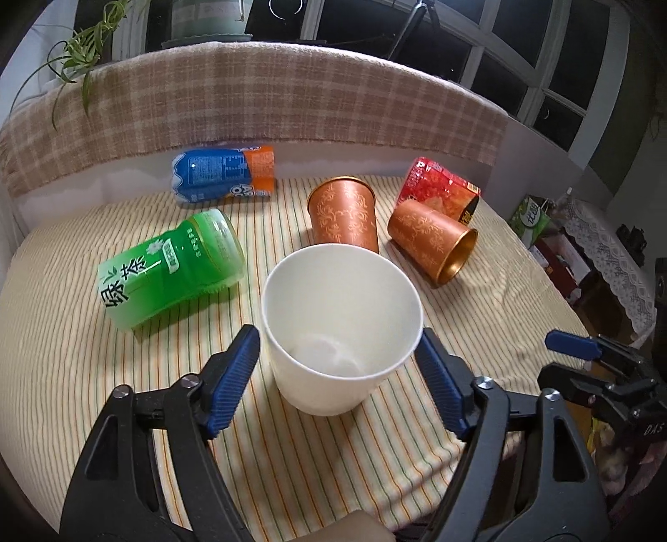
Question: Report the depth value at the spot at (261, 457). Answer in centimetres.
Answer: about 13.5 cm

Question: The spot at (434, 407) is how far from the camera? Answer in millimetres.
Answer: about 185 mm

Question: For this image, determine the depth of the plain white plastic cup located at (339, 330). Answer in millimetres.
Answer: about 170 mm

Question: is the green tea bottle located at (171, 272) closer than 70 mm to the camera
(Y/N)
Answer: N

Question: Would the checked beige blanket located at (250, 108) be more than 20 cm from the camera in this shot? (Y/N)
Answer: Y

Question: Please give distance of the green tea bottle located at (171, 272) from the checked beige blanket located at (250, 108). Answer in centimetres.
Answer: about 20.8 cm

